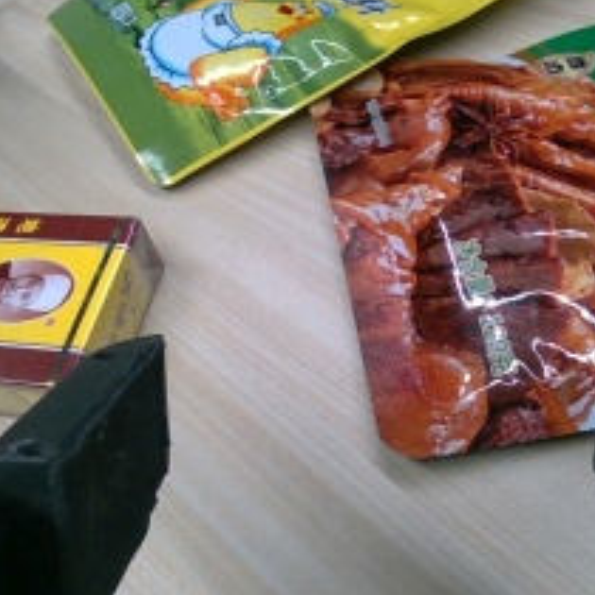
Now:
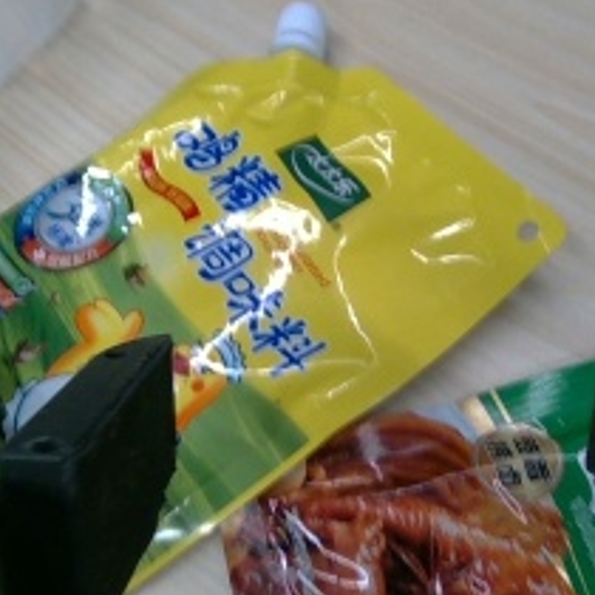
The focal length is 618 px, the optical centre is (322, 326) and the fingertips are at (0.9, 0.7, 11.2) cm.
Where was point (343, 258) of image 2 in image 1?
out of view
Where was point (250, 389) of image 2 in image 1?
[342, 20]
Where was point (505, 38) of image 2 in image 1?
out of view
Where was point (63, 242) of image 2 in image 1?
out of view
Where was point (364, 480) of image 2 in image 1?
[431, 84]
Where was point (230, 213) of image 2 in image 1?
out of view
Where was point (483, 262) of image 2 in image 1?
out of view
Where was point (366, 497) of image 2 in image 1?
[434, 87]
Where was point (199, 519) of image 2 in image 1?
[293, 102]
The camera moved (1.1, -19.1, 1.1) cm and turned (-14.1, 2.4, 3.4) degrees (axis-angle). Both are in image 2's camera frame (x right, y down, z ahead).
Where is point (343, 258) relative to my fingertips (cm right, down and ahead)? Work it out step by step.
Match in image 1: out of view, so can't triangulate
Estimated depth ≈ 21.0 cm
Right of the camera = (x - centre x) · depth / focal length = (343 - 322) · 21.0 / 618 = 0.7 cm
Down from the camera = (y - centre y) · depth / focal length = (258 - 326) · 21.0 / 618 = -2.3 cm
From the fingertips = (right, down, depth) - fingertips = (0.7, -2.3, 21.0) - (0.9, 0.7, 11.2) = (-0.2, -3.0, 9.8) cm
Between the fingers? no
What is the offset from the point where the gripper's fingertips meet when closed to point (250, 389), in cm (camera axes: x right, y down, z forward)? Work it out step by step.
Match in image 1: (342, 20)
Lens distortion: small
Without the rotation = (342, 20) rotated by (14.1, -2.4, -3.4) degrees = (291, -201)
Shift in y = -201 - 389 = -590 px
Pixels from centre = -201 - 326 = -527 px
Depth = (focal length · move down - pixels from centre · move ahead) / shift = (618 · (-19.1) - (-527) · 1.1) / (-590) = (-11803.8 - (-579.7)) / (-590) = -11224.1 / (-590) = 19.0 cm
Right of the camera = (x - centre x) · depth / focal length = (250 - 322) · 19.0 / 618 = -2.2 cm
Down from the camera = (y - centre y) · depth / focal length = (389 - 326) · 19.0 / 618 = 1.9 cm
From the fingertips = (right, down, depth) - fingertips = (-2.2, 1.9, 19.0) - (0.9, 0.7, 11.2) = (-3.1, 1.2, 7.8) cm
Between the fingers? no
